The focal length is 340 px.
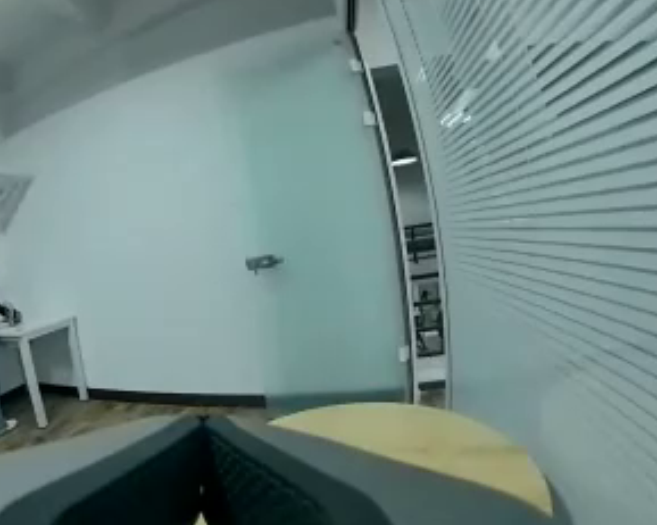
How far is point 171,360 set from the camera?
2184 mm

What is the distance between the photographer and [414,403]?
2159 millimetres

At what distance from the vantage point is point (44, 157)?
80.43 inches

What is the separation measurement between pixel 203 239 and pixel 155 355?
93.8 cm

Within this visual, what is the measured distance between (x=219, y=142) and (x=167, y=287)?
1.044 meters

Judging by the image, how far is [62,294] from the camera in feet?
7.087

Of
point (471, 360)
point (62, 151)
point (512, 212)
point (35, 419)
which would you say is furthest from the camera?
point (62, 151)

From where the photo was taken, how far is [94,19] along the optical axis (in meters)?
1.859

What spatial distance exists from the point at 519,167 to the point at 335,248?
1.457 metres

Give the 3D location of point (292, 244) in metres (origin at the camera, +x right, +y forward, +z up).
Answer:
(-0.213, 2.067, 0.109)

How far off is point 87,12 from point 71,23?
38.7cm

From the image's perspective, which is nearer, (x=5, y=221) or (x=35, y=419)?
(x=35, y=419)

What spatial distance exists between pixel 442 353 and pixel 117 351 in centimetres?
238.6

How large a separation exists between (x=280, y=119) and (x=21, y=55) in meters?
2.644

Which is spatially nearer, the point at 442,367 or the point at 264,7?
the point at 264,7

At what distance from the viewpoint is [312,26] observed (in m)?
1.925

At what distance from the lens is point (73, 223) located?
6.876ft

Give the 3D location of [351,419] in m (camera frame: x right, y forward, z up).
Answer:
(0.064, 0.761, -0.349)

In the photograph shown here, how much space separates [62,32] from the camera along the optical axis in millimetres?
1950

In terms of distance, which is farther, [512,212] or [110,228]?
[110,228]

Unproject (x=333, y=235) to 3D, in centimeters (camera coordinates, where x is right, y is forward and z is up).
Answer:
(2.9, 205.7, 15.9)

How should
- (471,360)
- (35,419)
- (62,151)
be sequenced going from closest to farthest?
1. (471,360)
2. (35,419)
3. (62,151)

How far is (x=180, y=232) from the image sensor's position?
2.085m
